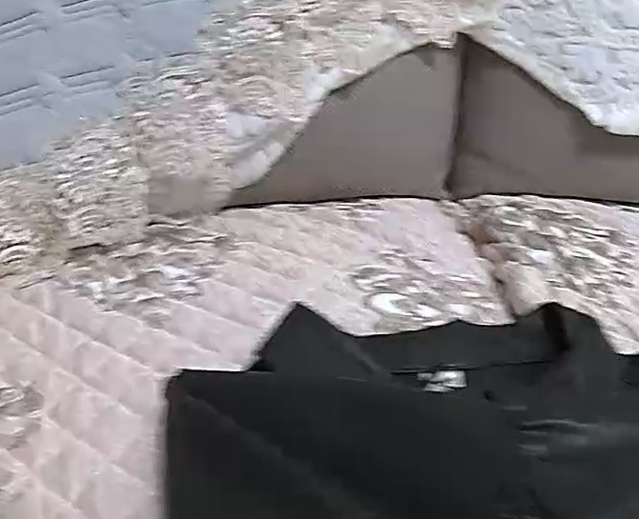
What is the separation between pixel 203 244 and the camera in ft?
1.40

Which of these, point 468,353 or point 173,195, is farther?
point 173,195

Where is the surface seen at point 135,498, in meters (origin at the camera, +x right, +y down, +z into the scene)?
(-0.083, 0.095, 0.226)

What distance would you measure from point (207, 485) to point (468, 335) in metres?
0.16

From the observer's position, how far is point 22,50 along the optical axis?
38.5 cm

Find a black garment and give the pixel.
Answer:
[562, 500]

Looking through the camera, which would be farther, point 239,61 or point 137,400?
point 239,61

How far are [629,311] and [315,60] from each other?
0.934 ft

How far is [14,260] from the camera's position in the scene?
0.41 m

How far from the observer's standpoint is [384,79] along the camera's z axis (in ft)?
1.47

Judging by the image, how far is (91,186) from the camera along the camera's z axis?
40.6 centimetres

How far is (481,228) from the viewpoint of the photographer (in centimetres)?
46.2

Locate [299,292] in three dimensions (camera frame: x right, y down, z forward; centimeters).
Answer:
(-1.2, 2.0, 36.5)

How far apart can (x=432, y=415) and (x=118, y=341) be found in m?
0.20

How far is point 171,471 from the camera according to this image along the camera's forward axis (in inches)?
8.39

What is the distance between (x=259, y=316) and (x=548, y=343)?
0.17 metres

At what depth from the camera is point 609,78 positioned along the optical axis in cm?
43.5
